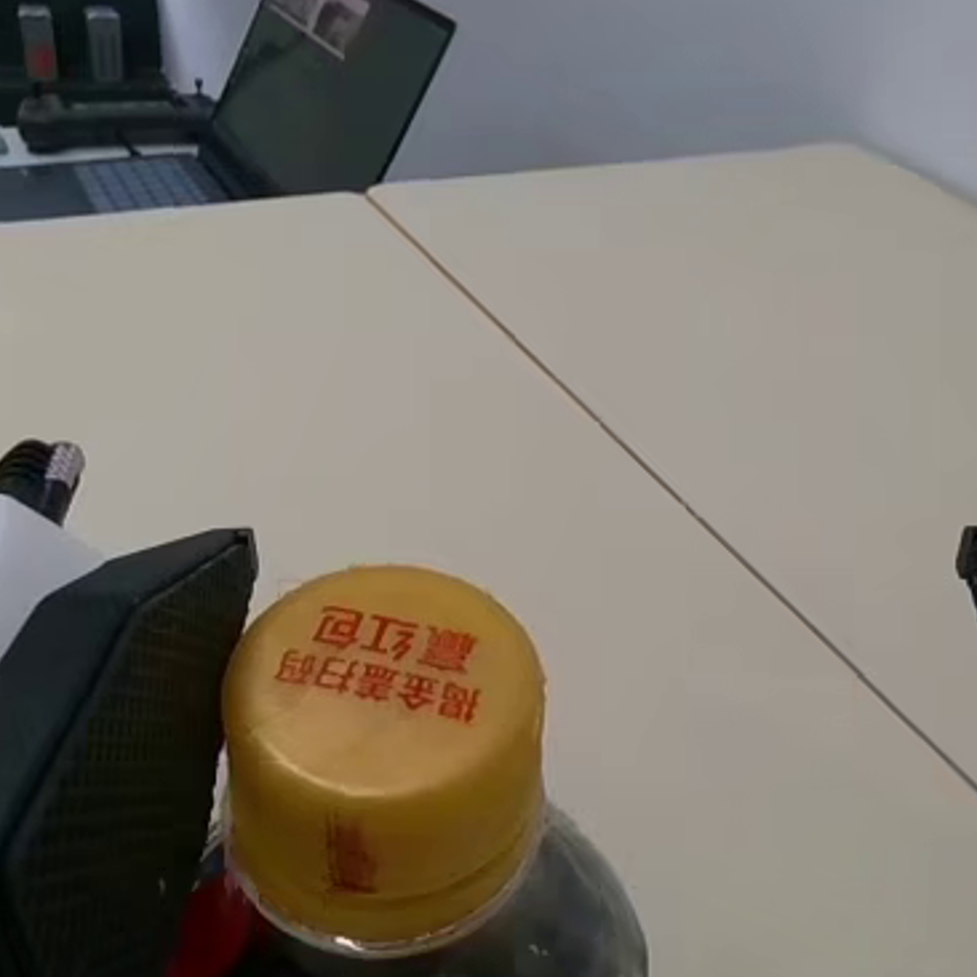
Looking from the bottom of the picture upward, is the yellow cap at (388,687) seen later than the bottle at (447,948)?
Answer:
yes
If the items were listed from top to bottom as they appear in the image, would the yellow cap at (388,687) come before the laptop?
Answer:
no
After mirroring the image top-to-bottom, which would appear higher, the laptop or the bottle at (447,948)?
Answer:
the bottle
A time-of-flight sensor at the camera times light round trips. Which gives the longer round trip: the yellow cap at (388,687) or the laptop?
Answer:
the laptop
